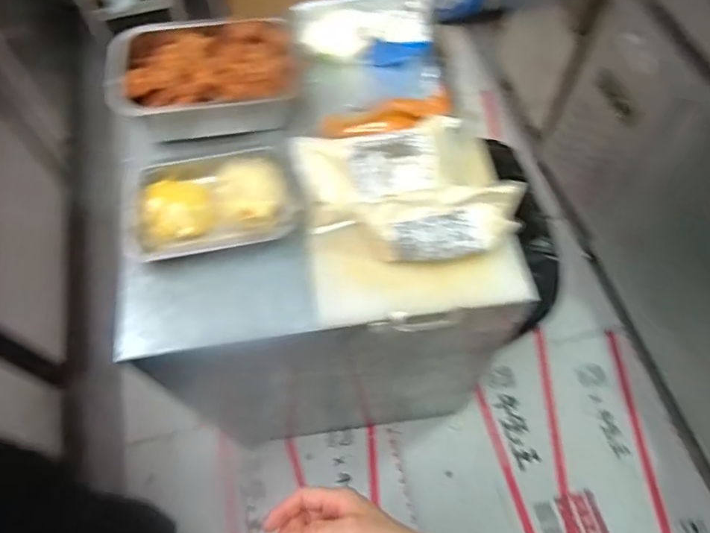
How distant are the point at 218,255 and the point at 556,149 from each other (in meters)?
1.134

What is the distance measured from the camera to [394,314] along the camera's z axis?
0.739 metres

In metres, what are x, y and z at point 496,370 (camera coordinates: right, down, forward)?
(0.380, 0.278, 1.476)

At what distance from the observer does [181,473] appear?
133.7 centimetres

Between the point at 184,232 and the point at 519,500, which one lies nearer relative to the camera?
the point at 184,232

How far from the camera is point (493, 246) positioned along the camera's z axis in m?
0.769

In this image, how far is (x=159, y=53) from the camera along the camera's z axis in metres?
0.847

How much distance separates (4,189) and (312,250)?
114.5cm

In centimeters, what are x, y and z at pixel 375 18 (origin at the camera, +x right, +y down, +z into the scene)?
(3.5, -43.0, 89.6)

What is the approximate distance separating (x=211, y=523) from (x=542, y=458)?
815 millimetres

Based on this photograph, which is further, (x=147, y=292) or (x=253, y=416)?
(x=253, y=416)

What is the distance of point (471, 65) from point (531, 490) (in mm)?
1352

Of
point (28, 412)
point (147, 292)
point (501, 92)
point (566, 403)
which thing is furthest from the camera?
point (501, 92)

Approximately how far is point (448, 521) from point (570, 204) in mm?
916

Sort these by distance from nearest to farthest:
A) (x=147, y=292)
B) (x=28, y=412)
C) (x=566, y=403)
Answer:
(x=147, y=292) < (x=28, y=412) < (x=566, y=403)

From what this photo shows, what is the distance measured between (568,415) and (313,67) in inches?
44.05

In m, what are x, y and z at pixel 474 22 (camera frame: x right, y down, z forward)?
(0.429, -0.878, 1.882)

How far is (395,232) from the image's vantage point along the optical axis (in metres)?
0.745

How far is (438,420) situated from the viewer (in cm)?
143.4

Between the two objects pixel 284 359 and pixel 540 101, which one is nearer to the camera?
pixel 284 359

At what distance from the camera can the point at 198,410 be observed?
4.485 feet

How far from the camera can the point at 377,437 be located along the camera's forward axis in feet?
4.543

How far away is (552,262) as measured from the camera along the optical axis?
1.005 m
